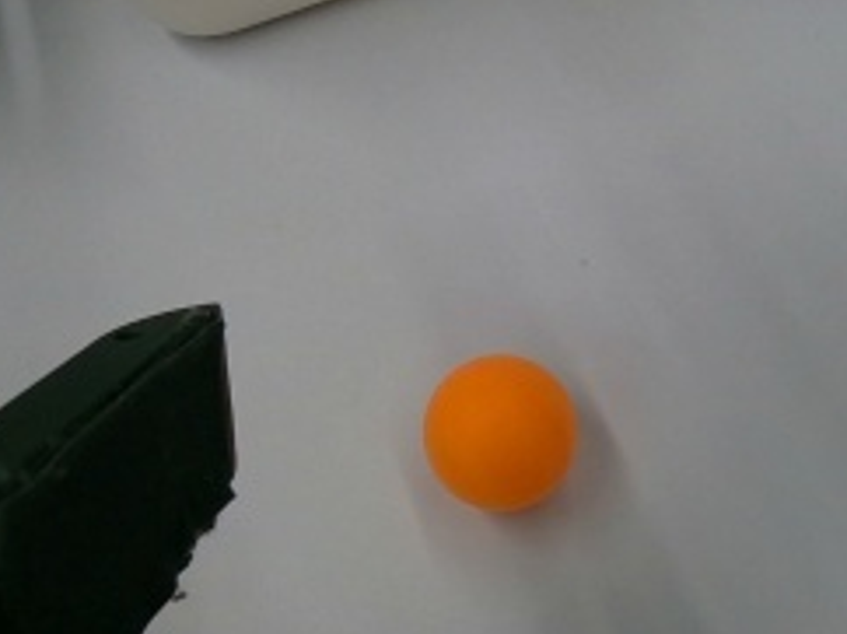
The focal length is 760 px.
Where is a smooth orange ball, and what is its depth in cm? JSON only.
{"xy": [502, 418], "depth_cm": 18.4}
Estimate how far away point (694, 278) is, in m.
0.24
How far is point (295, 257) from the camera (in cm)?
24.8
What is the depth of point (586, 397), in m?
0.22
